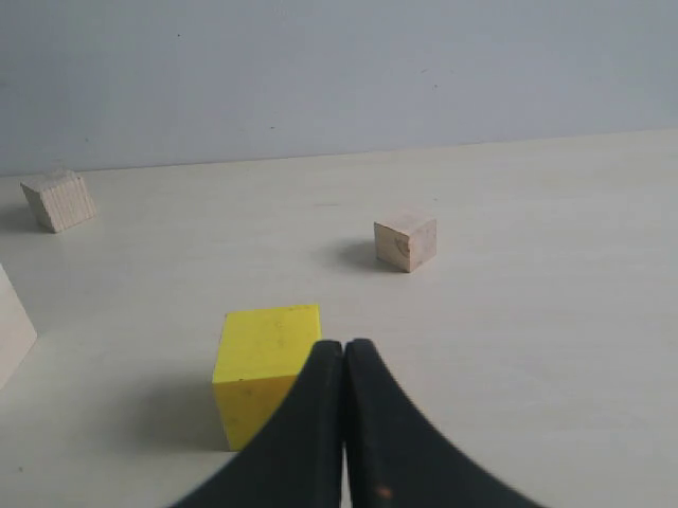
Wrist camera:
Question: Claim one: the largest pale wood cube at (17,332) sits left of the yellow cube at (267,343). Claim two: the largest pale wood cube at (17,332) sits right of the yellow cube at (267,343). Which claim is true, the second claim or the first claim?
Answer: The first claim.

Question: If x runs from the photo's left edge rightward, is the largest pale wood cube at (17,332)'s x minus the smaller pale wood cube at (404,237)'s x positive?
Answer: No.

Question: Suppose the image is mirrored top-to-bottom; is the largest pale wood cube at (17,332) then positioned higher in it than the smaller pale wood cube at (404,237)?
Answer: Yes.

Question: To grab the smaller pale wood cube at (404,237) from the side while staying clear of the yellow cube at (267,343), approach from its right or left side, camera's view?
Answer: Right.

